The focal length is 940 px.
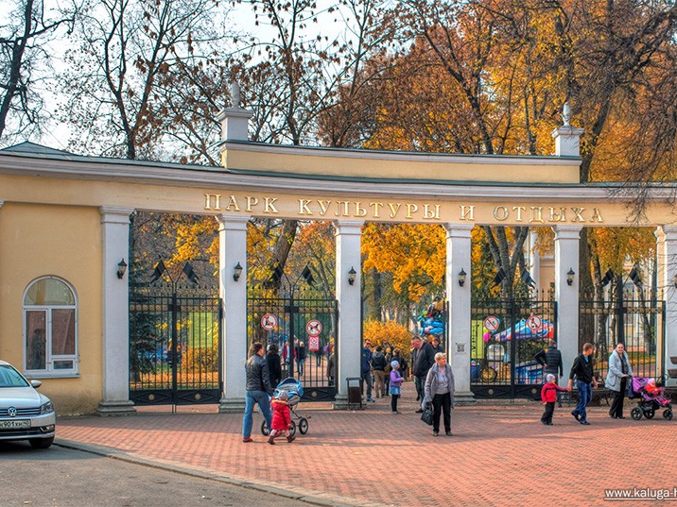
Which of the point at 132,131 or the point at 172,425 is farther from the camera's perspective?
the point at 132,131

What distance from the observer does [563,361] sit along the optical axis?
23.7 m

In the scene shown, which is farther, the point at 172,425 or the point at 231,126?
the point at 231,126

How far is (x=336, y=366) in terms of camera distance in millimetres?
23082

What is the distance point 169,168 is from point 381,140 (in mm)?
13690

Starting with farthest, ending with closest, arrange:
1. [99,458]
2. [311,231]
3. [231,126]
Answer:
[311,231]
[231,126]
[99,458]

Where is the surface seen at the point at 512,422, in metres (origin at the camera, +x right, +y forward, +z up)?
(3.68, 19.77, -3.59)

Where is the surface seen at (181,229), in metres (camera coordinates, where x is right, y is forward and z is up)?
(-5.39, 32.12, 0.81)

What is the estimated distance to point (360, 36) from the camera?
31.7 metres

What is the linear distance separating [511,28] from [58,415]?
19.2m

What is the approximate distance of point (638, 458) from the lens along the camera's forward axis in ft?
47.0

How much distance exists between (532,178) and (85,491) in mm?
15828

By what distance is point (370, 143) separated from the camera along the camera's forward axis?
3380 centimetres

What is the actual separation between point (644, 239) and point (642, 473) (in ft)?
85.3

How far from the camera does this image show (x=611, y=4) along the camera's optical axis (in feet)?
85.7

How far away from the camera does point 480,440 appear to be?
16791 millimetres

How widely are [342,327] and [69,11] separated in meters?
18.1

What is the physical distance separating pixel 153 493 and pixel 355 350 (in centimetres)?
1190

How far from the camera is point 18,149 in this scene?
68.4ft

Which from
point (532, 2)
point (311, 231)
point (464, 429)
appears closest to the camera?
point (464, 429)

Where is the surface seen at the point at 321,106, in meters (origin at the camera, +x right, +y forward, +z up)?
(-0.59, 31.70, 4.99)

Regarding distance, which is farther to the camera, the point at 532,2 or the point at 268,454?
the point at 532,2

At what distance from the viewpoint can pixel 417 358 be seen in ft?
73.7
